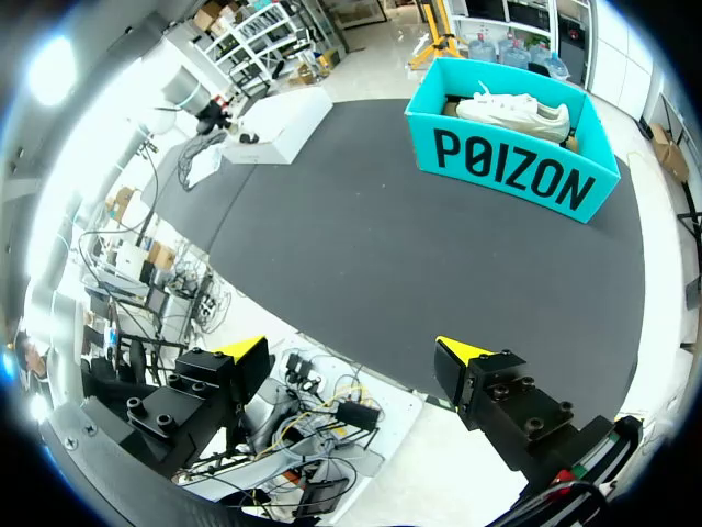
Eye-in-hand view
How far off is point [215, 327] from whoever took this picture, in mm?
1571 mm or so.
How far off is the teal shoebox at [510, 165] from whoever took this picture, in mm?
311 mm or so.
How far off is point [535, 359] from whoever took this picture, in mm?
272 mm or so.
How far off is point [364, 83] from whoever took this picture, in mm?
2051 mm or so.
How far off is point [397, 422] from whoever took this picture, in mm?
843 mm or so.
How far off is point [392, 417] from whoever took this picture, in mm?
858 mm or so.
